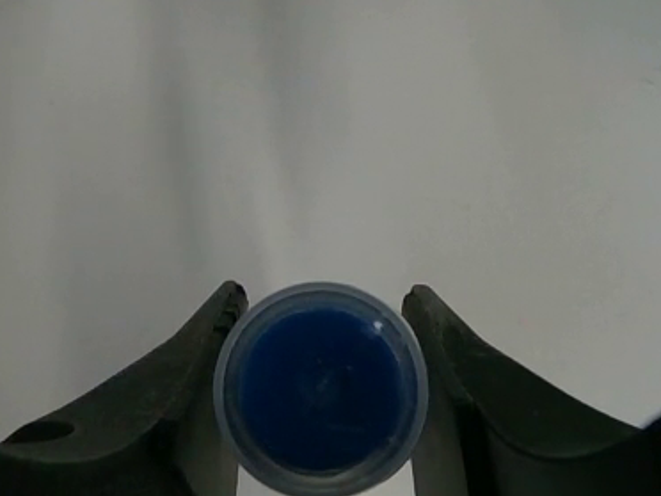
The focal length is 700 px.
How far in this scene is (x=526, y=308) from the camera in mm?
390

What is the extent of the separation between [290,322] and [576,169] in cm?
36.9

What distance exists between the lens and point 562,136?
16.79 inches

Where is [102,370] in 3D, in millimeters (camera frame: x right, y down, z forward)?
(-114, 61, 355)

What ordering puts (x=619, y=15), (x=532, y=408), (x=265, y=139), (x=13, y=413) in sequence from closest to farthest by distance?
(x=532, y=408), (x=13, y=413), (x=265, y=139), (x=619, y=15)

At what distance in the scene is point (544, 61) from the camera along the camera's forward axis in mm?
442

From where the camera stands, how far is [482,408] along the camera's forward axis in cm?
8.3

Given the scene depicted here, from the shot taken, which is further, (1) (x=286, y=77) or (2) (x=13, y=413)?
(1) (x=286, y=77)

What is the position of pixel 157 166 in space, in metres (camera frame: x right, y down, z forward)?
(-0.098, -0.046, 0.392)

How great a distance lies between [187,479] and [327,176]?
32.4cm

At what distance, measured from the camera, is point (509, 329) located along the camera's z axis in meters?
0.385

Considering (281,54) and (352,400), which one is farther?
(281,54)

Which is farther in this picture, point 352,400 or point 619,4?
point 619,4

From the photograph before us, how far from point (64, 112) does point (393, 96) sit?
193 mm

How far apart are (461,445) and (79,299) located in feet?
1.043

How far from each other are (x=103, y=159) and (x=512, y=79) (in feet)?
0.831

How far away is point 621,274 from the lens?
0.402 meters

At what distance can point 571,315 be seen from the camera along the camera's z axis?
39.2cm

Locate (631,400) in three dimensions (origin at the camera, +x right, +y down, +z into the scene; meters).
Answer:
(0.162, 0.082, 0.380)

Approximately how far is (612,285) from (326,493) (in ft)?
1.153

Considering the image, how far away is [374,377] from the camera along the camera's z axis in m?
0.088

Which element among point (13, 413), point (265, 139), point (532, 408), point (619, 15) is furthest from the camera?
point (619, 15)

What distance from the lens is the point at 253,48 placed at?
1.386 ft
